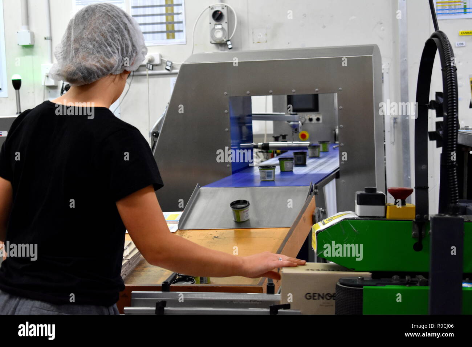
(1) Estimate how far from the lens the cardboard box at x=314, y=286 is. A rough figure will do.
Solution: Roughly 212 cm.
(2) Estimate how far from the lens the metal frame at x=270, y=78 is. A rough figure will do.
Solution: Roughly 384 cm.
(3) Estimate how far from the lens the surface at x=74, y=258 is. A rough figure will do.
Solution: Roughly 201 cm.
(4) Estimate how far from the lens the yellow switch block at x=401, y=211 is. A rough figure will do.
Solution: Roughly 205 cm.
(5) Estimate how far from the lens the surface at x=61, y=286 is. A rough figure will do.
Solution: Roughly 200 cm.
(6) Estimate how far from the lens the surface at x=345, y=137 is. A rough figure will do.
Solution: Roughly 383 cm.
